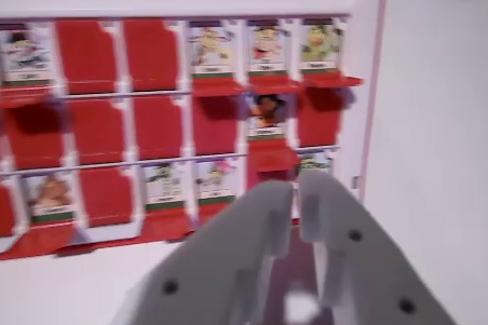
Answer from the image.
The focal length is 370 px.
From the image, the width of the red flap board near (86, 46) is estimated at 2.6 cm.
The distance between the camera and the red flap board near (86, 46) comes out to 19.0 cm.
